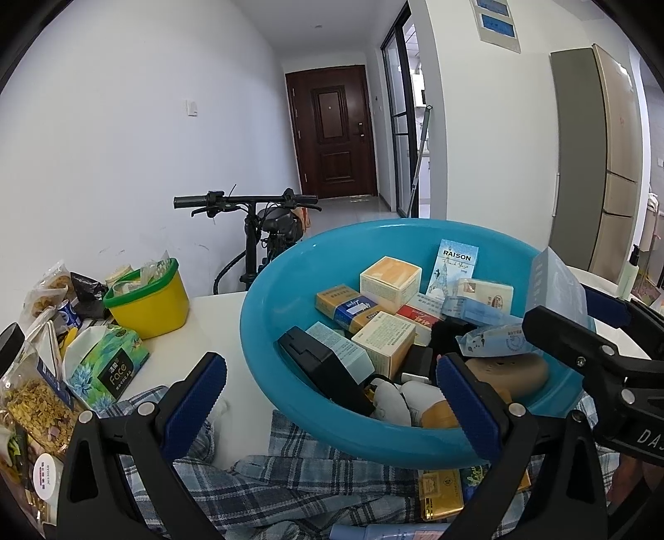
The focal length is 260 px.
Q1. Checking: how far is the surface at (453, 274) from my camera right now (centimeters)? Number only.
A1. 31.5

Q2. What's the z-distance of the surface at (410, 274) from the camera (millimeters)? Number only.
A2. 306

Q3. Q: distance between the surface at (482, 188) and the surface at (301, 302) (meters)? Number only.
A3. 1.467

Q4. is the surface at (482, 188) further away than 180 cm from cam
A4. No

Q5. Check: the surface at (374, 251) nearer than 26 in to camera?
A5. Yes

